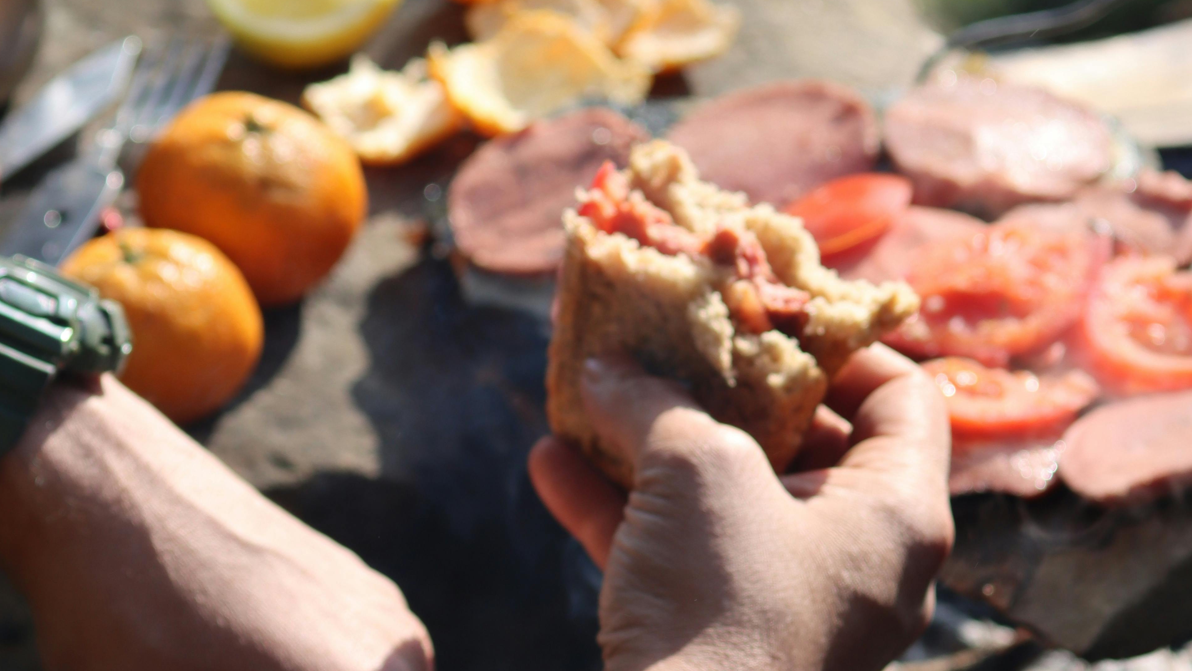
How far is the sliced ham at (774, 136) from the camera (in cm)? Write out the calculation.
Endpoints: (695, 166), (874, 114)
Actual size ≈ 26.6 cm
Size in the image = sqrt((874 - 695)^2 + (166 - 114)^2) = 186 px
Focal length ≈ 1660 px
Depth = focal length * actual size / size in the image = 1660 * 26.6 / 186 = 237.4 cm
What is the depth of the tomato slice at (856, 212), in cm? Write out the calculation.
Endpoints: (811, 234), (908, 180)
Actual size ≈ 14.8 cm
Size in the image = sqrt((908 - 811)^2 + (234 - 180)^2) = 111 px
Depth = focal length * actual size / size in the image = 1660 * 14.8 / 111 = 221.3 cm
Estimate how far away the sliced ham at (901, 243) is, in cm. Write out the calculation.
Endpoints: (834, 267), (987, 224)
Actual size ≈ 21.2 cm
Size in the image = sqrt((987 - 834)^2 + (267 - 224)^2) = 159 px
Depth = focal length * actual size / size in the image = 1660 * 21.2 / 159 = 221.3 cm
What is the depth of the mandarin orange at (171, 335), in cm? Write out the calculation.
Endpoints: (123, 228), (224, 404)
Actual size ≈ 26.8 cm
Size in the image = sqrt((224 - 123)^2 + (404 - 228)^2) = 203 px
Depth = focal length * actual size / size in the image = 1660 * 26.8 / 203 = 219.2 cm
